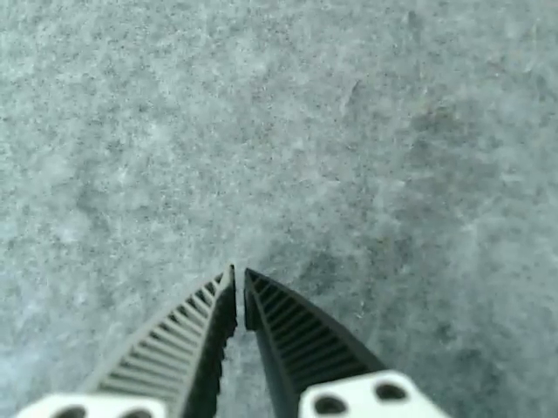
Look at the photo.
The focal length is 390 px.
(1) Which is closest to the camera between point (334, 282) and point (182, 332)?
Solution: Pretty sure it's point (182, 332).
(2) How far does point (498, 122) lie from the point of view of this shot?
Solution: The camera is 0.150 metres from point (498, 122).
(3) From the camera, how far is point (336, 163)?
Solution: Point (336, 163) sits about 0.152 metres away.
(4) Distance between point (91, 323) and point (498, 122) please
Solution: About 0.169 metres apart.
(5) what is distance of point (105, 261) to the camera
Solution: 0.149 metres, roughly.
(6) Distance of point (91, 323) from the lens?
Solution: The camera is 0.144 metres from point (91, 323).
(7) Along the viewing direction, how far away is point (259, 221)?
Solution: Depth: 0.149 metres.
